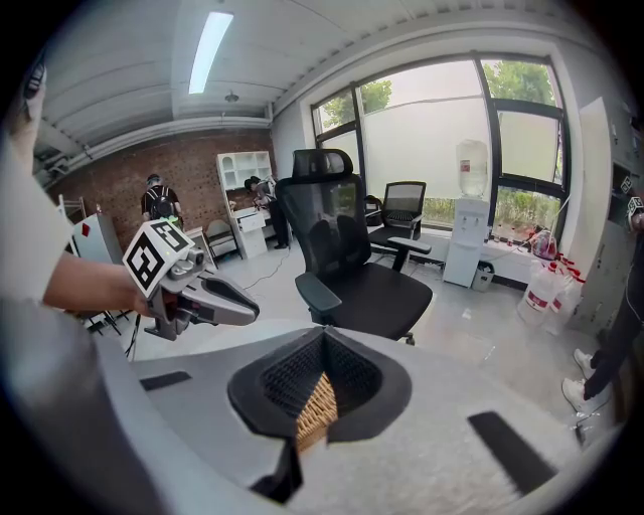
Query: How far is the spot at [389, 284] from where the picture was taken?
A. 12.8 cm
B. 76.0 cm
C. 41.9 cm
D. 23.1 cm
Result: B. 76.0 cm
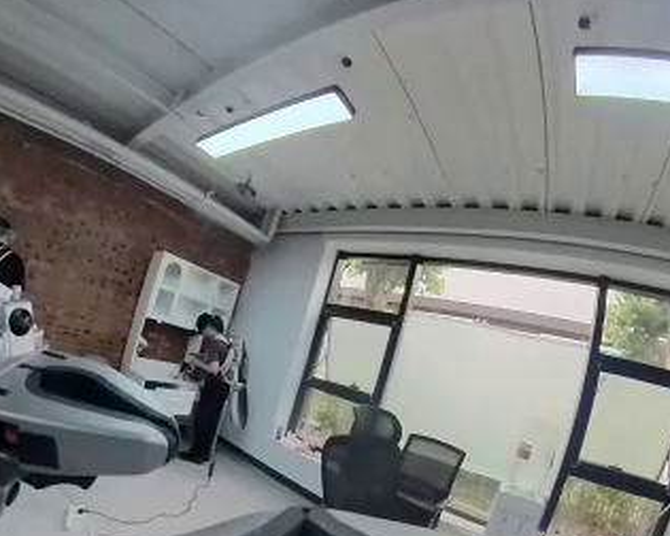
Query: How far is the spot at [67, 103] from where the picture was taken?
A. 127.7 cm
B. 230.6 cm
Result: B. 230.6 cm
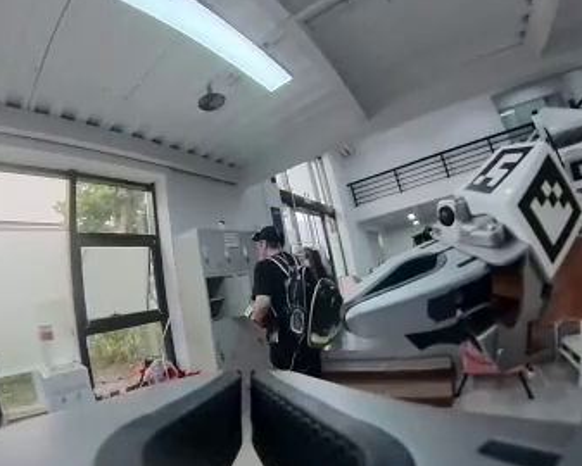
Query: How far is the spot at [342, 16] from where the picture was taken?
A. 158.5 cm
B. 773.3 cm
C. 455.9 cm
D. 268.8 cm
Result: A. 158.5 cm
